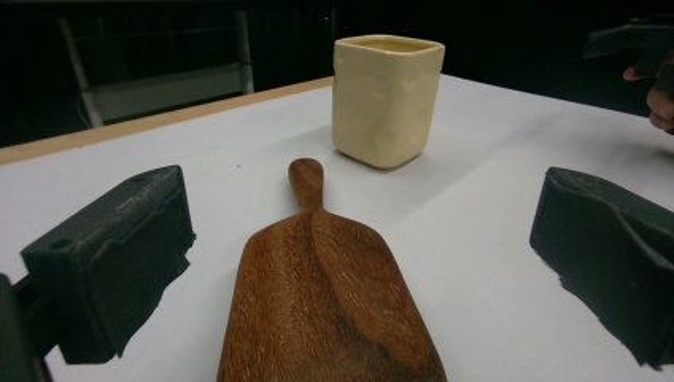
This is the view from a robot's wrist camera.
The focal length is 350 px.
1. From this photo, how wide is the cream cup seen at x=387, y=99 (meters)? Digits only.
0.097
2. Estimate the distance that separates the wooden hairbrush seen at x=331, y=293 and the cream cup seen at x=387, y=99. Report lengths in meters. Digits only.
0.196
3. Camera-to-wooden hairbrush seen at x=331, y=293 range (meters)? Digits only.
0.144
